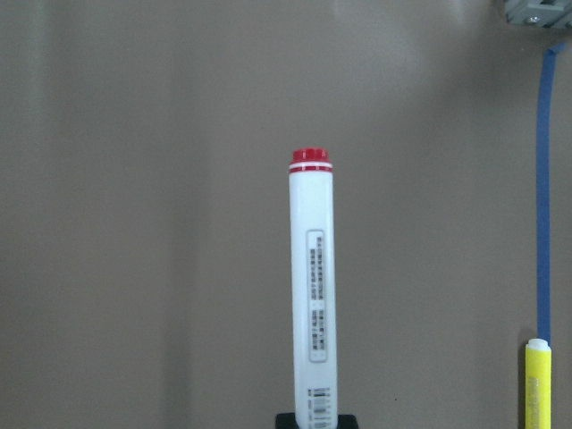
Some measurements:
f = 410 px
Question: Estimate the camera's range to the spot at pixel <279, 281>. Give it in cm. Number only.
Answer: 28.5

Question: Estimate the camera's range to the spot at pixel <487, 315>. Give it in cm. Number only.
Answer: 29.5

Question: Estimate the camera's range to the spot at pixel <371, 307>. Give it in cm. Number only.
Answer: 28.9

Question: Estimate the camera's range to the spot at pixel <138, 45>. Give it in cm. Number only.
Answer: 28.7

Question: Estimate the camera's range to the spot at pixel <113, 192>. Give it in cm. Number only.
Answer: 28.1

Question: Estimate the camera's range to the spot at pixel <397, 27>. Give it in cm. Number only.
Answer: 30.2

